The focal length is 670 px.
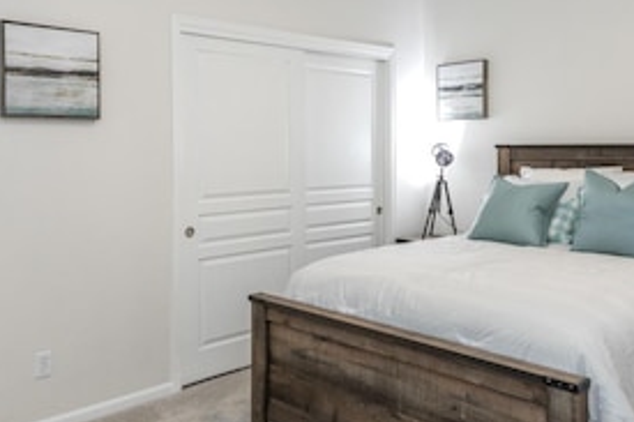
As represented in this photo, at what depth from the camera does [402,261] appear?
2.94 meters

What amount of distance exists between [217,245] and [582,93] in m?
2.37

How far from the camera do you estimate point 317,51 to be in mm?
4250

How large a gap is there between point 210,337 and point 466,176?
2087 millimetres

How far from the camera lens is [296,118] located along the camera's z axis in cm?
418

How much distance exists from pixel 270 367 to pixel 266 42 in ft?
6.29

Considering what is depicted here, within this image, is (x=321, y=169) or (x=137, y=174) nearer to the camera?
(x=137, y=174)

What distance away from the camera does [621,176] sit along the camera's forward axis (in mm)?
3475

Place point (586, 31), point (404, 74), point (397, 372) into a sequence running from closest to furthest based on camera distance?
point (397, 372)
point (586, 31)
point (404, 74)

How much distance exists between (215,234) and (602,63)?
249cm

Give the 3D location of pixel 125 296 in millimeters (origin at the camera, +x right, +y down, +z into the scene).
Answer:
(-944, 411, 3472)

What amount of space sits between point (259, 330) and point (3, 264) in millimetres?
1154

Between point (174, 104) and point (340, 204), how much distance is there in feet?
4.65

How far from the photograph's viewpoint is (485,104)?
4.47m

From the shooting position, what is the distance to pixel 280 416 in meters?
2.97

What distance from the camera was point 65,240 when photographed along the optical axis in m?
3.23

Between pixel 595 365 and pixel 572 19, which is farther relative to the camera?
pixel 572 19

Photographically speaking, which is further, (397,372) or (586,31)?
(586,31)

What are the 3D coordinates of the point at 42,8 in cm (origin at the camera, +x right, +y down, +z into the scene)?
(-123, -93, 306)

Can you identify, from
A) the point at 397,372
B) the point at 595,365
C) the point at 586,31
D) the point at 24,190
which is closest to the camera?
the point at 595,365

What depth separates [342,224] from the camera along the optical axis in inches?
178

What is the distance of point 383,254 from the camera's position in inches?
123

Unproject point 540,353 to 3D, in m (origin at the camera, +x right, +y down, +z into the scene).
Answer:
(0.69, 0.43, 2.06)
